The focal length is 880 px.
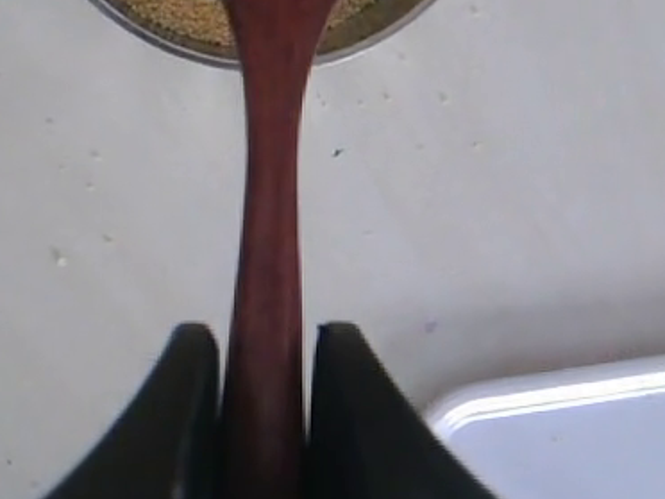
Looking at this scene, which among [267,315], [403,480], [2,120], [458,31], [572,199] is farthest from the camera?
[572,199]

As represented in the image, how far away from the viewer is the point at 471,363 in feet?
1.14

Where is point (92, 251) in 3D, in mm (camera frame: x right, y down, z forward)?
(-85, 1, 307)

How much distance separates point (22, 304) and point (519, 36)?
0.664 feet

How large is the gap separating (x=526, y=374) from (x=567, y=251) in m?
0.05

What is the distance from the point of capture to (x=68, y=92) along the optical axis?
29.2 cm

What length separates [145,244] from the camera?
311 millimetres

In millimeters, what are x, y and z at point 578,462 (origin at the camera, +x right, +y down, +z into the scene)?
(95, 82, 367)

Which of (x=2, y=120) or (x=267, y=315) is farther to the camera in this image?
(x=2, y=120)

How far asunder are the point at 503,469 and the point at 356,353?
0.882 ft

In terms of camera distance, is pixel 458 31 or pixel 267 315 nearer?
pixel 267 315

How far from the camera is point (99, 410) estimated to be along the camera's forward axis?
1.053 ft

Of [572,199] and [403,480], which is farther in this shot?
[572,199]

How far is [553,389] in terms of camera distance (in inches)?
13.76

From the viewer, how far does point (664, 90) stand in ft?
1.11

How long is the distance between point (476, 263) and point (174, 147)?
0.400 ft

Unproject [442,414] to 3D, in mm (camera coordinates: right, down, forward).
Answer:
(41, 61, 342)

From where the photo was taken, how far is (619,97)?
33.6cm

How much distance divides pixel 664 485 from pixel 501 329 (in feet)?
0.32

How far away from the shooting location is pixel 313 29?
12.5 centimetres

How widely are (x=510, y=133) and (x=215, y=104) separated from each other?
0.362ft

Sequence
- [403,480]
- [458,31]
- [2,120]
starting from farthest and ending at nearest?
1. [458,31]
2. [2,120]
3. [403,480]

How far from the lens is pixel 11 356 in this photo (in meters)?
0.31
